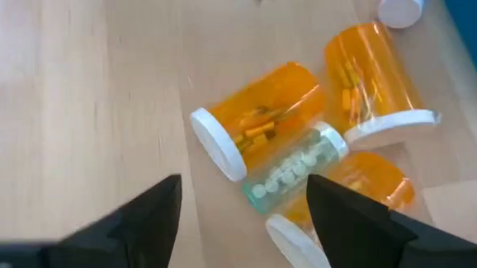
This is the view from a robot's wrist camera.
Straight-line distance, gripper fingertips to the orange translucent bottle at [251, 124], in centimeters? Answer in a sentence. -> The orange translucent bottle at [251, 124] sits 4.8 centimeters from the gripper's fingertips.
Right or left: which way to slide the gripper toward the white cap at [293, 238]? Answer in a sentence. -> Measured against the claw, the white cap at [293, 238] lies right.
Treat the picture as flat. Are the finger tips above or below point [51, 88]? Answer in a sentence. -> The finger tips appear below point [51, 88] in the picture.
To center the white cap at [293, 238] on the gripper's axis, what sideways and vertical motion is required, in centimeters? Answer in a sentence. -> The alignment correction needed for the white cap at [293, 238] in the tool frame is 2.7 centimeters to the right and 3.9 centimeters down.
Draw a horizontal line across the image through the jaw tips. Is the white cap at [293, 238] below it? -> Yes.
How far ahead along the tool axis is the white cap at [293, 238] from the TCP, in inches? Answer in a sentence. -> The white cap at [293, 238] lies ahead of the gripper tips, along the gripper axis, by 0.6 inches.
